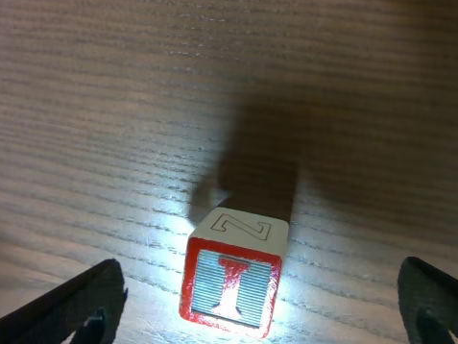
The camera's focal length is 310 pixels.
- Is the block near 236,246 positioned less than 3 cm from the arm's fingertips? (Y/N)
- Y.
